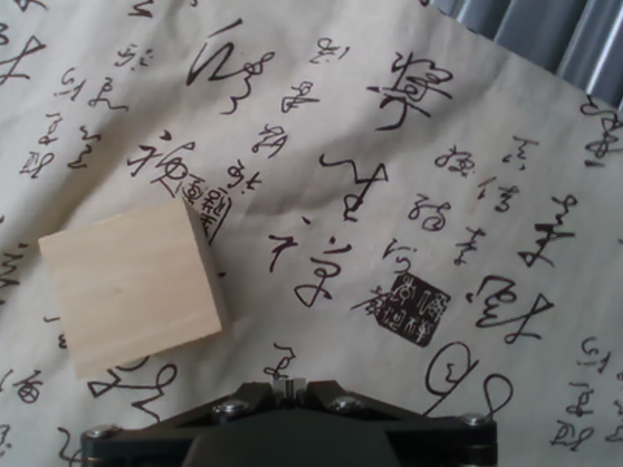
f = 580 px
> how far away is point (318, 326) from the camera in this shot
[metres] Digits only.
0.29
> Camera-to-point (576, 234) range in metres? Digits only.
0.31
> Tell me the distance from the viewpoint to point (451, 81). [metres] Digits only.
0.30
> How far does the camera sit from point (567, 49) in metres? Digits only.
0.32
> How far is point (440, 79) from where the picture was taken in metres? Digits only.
0.30
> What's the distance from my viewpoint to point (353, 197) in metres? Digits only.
0.30
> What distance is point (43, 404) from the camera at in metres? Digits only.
0.28
